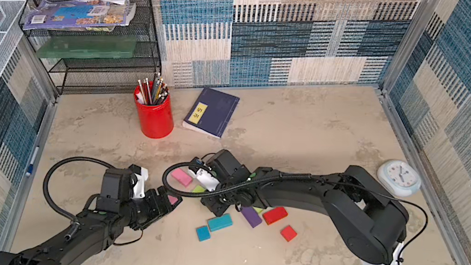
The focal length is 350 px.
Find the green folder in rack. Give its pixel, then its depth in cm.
(55, 47), 101.7 cm
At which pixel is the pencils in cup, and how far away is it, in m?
(155, 91), 1.047 m
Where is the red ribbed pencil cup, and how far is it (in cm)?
(156, 120), 108.1 cm
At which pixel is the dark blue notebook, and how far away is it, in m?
(211, 111), 1.161 m
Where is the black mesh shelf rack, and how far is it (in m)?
(81, 46), 1.012 m
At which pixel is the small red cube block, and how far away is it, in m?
(287, 232), 0.901 m
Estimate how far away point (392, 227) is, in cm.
53.2
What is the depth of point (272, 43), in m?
1.138
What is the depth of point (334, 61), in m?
1.201
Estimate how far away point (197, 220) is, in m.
0.934
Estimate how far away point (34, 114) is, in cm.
116.9
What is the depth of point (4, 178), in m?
0.980
